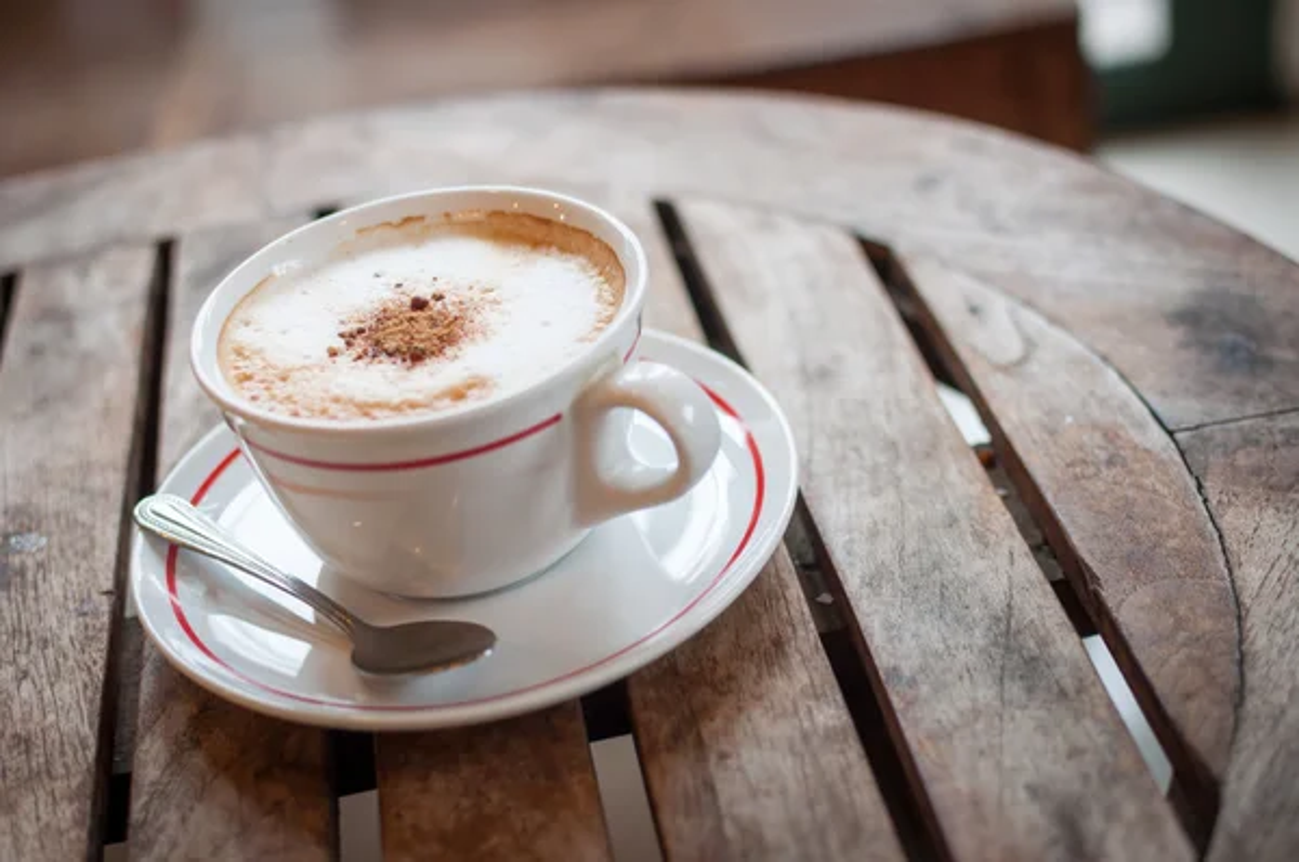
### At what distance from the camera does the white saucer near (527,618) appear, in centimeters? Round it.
50 centimeters

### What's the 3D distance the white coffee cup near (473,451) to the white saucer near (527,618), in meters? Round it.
0.05 meters

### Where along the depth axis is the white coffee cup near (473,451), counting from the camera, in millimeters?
472 millimeters

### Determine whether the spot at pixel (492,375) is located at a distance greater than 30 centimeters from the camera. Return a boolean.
True

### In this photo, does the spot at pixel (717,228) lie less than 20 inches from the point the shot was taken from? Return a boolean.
False

